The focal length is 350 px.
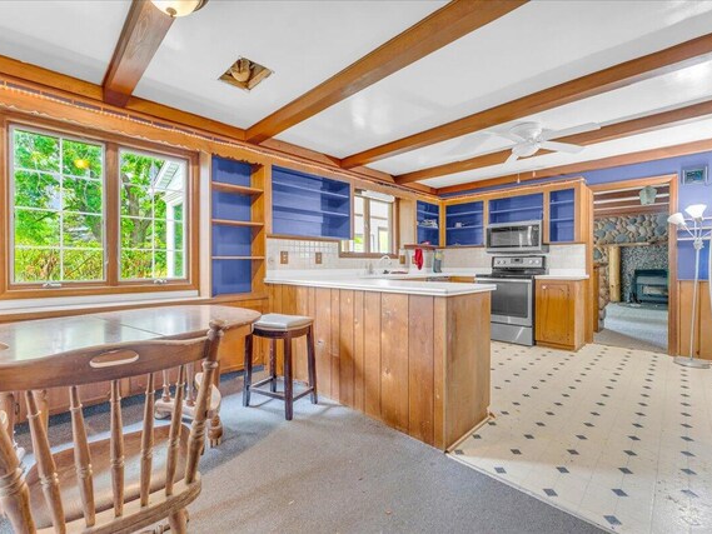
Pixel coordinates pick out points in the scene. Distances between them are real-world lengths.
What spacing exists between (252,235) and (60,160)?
1622 millimetres

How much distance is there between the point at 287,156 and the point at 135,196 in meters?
1.55

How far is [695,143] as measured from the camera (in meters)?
3.85

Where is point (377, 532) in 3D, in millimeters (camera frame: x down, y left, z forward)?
(1090, -89, 1451)

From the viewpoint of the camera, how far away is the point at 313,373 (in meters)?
2.66

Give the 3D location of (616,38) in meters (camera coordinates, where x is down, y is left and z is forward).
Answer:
(-1.35, -1.53, 2.06)

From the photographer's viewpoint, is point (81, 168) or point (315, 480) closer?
point (315, 480)

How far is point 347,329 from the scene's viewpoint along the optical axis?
263 cm

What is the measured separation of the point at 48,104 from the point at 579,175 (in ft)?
18.5

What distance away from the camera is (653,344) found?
453cm

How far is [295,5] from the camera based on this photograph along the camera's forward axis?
5.98 ft

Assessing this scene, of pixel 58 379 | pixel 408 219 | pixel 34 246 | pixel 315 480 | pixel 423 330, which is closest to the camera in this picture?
pixel 58 379

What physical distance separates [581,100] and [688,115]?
102 centimetres

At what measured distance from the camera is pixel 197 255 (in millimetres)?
3396

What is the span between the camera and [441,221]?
20.2ft

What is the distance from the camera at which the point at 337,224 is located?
462cm

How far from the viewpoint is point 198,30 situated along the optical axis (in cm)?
203

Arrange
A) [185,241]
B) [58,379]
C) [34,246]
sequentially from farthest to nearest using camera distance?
[185,241], [34,246], [58,379]

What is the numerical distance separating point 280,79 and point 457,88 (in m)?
1.31

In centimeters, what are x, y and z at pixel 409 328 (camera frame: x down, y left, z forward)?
(38, -34, 219)

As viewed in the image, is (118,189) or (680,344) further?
(680,344)

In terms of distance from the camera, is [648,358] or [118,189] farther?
[648,358]

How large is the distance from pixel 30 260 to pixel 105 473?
91.0 inches
